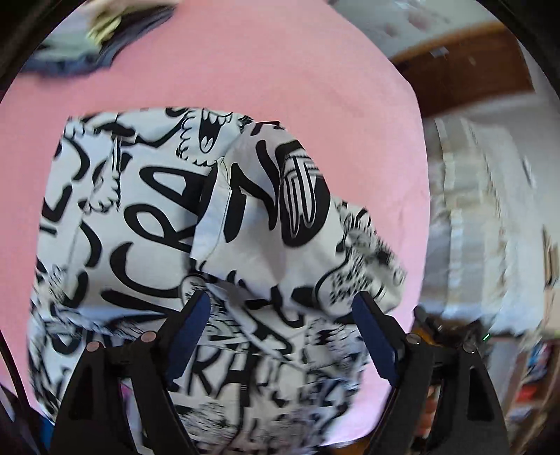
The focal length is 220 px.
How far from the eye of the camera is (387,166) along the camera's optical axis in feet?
1.865

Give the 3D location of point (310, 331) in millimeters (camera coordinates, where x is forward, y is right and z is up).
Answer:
(348, 51, -162)

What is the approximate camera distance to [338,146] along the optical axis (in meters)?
0.457

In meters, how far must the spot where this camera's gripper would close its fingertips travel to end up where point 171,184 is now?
0.195

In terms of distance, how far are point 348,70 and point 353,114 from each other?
9.15 inches

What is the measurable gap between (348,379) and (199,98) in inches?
23.68

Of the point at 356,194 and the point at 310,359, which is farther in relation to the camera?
the point at 356,194

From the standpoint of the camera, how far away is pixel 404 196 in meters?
0.607

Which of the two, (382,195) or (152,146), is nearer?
(152,146)

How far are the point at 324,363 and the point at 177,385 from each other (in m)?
0.261

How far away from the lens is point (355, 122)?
51.2 centimetres

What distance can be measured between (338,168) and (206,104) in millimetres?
298

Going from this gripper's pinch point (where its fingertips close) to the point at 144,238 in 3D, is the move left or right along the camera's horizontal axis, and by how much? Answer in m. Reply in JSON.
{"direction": "left", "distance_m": 0.154}

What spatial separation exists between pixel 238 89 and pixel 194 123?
0.422ft

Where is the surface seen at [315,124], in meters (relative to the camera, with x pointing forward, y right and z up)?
(0.425, 0.075, 0.247)

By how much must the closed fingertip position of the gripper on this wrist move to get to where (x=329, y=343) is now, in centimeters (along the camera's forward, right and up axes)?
(23.4, 9.0, -16.4)

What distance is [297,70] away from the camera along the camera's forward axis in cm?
41.8

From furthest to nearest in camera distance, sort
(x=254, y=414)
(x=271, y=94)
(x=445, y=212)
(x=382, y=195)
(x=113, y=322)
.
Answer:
(x=445, y=212)
(x=382, y=195)
(x=271, y=94)
(x=254, y=414)
(x=113, y=322)

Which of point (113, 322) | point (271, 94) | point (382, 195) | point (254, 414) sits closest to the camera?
point (113, 322)

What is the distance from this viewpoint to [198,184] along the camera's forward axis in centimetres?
25.3

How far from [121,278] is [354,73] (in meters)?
0.849

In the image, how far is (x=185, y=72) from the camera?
0.872 feet

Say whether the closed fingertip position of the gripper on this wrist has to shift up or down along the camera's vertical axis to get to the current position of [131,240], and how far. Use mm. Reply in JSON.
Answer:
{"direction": "up", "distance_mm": 31}

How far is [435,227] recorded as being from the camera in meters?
1.143

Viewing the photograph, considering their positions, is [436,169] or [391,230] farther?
[436,169]

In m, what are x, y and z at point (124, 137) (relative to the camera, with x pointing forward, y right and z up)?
(0.209, -0.208, 0.132)

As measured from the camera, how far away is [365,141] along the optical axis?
1.719 ft
